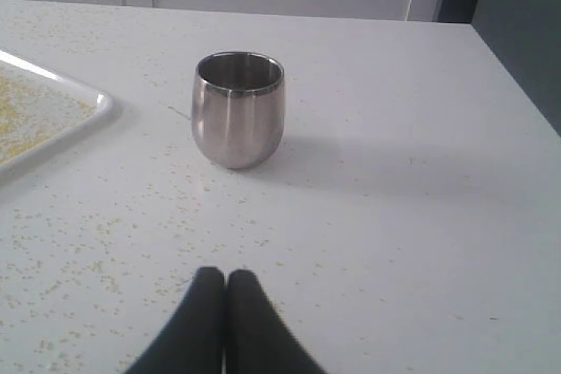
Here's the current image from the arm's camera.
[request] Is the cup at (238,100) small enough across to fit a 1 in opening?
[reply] No
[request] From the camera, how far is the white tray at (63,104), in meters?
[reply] Approx. 0.532 m
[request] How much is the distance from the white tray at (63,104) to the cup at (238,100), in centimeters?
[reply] Approx. 22.0 cm
